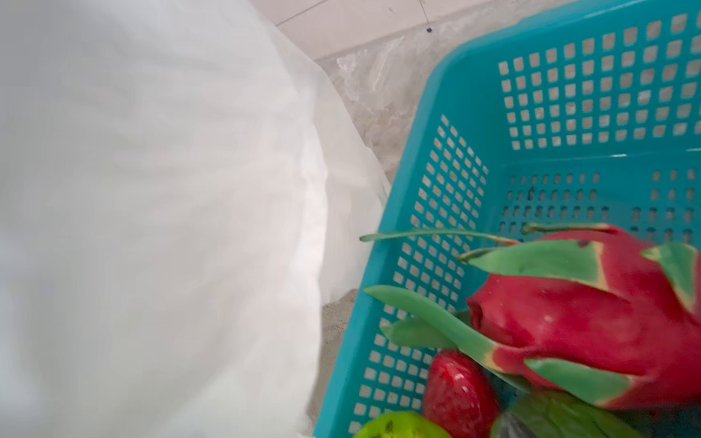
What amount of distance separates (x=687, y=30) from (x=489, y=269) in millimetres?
178

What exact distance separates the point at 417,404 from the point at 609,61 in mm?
260

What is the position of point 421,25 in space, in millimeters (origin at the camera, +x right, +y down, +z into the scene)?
(107, -267, 490)

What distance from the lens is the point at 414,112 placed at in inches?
16.66

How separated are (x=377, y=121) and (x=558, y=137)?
0.841ft

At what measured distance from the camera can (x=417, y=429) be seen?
157 mm

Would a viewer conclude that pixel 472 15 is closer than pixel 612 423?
No

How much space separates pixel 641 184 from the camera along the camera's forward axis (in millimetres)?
224

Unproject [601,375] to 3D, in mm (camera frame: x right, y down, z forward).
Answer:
(113, 66, 129)

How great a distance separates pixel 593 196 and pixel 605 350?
0.508 feet

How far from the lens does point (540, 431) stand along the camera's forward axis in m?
0.131

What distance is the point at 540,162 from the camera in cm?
27.8

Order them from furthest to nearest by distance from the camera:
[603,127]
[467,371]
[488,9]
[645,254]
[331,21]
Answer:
[331,21] → [488,9] → [603,127] → [467,371] → [645,254]

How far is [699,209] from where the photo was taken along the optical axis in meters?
0.197

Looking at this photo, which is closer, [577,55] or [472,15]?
[577,55]

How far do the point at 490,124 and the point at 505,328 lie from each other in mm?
182

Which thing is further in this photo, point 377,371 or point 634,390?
point 377,371

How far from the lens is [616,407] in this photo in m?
0.132

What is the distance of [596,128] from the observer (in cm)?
23.8

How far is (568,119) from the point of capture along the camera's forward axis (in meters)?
0.245

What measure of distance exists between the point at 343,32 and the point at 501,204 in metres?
0.463

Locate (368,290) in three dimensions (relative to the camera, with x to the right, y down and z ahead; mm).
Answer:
(12, 46, 203)

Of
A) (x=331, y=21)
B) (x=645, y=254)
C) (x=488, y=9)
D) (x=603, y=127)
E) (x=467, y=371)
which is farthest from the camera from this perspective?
(x=331, y=21)
